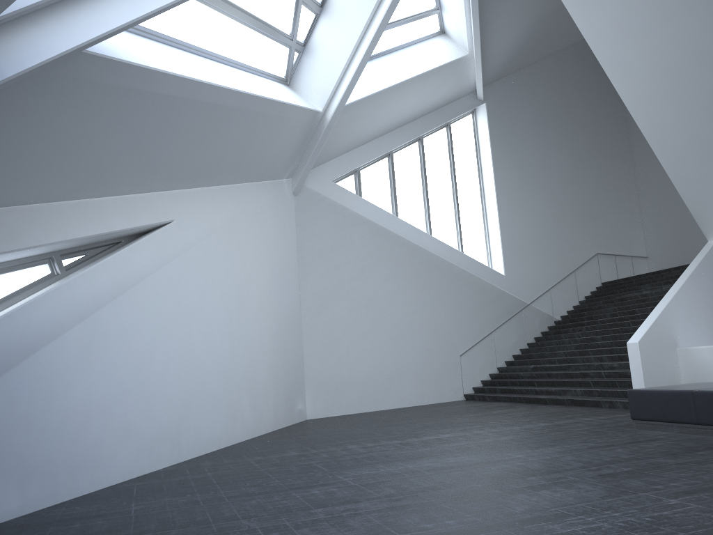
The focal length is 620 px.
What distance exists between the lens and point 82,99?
21.4 ft

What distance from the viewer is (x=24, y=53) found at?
5.03 metres

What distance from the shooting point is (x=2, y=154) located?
6.04m

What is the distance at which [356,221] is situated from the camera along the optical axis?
16720 mm

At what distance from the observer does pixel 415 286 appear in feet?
57.5

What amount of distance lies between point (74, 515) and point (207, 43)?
291 inches

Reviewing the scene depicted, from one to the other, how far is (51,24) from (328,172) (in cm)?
1140

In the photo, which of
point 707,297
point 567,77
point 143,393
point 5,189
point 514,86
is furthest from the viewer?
point 567,77

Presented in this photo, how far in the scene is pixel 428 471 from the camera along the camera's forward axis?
22.2ft

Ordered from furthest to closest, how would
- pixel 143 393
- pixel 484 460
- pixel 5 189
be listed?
1. pixel 143 393
2. pixel 484 460
3. pixel 5 189

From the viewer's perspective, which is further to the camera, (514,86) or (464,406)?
(514,86)

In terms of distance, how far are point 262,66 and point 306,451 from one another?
25.1 feet

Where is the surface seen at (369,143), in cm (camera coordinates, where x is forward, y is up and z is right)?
(1745, 349, 36)

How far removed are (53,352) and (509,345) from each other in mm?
15133

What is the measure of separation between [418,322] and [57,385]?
38.8 ft

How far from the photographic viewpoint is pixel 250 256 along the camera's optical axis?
40.6 ft

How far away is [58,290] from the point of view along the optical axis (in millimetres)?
6935

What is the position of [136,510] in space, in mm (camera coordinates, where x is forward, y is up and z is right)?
(5828, -2290, -2080)

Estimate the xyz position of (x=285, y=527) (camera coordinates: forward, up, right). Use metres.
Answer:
(4.78, -2.01, -0.55)

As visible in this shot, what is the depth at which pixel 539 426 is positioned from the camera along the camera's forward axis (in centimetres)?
1011

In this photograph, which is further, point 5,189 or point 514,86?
point 514,86

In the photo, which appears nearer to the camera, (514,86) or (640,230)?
(514,86)

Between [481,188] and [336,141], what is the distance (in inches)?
262
